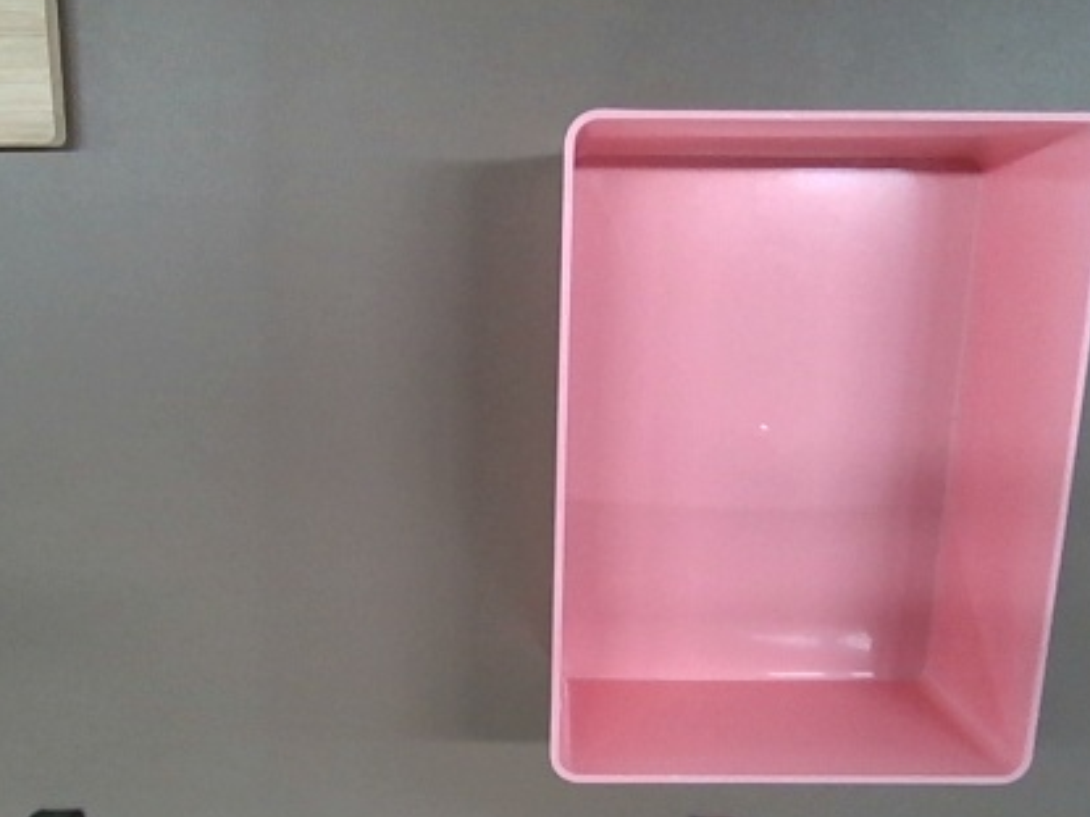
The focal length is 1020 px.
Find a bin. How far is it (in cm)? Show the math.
Location: (1036, 384)
Edges: (559, 441), (1076, 453)
Size in the image = √((1076 − 559)² + (453 − 441)²) = 517 px
True size ≈ 25.5 cm
Depth = focal length × true size ÷ size in the image = 1020 × 25.5 ÷ 517 = 50.3 cm
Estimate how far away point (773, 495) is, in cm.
57.9
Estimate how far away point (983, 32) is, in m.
0.52
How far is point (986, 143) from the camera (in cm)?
49.2
